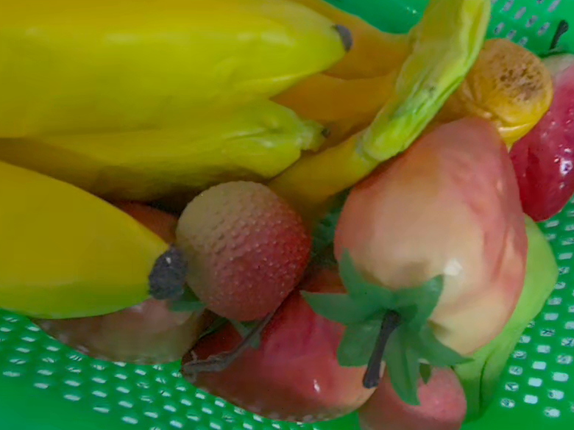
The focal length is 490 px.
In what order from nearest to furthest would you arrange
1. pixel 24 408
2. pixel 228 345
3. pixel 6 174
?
pixel 24 408, pixel 6 174, pixel 228 345

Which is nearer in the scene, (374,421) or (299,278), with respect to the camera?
(299,278)

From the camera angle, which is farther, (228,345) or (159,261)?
(228,345)

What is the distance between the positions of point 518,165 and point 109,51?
0.18 m

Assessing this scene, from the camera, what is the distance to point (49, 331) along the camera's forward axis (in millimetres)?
166

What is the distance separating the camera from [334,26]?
0.451 feet

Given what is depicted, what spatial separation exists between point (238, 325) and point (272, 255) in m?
0.03

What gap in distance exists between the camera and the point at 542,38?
9.60 inches

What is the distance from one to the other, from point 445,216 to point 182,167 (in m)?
0.08

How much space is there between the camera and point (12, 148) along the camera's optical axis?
14.8 cm

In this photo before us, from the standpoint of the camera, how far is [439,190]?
0.13 metres

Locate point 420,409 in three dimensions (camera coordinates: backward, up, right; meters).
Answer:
(-0.171, -0.067, 0.049)

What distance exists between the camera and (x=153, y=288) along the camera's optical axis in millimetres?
132

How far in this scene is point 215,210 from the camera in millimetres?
145

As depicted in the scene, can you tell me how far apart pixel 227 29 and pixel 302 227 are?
58mm

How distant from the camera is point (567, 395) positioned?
17.8 centimetres

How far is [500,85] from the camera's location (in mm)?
166

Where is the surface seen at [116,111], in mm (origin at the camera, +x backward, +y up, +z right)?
(-137, 24, -42)

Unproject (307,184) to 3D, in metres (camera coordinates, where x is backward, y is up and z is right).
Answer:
(-0.161, 0.008, 0.008)

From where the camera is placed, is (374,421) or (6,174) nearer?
(6,174)

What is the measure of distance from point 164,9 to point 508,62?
0.11 m

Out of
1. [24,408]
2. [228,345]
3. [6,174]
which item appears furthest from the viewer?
[228,345]
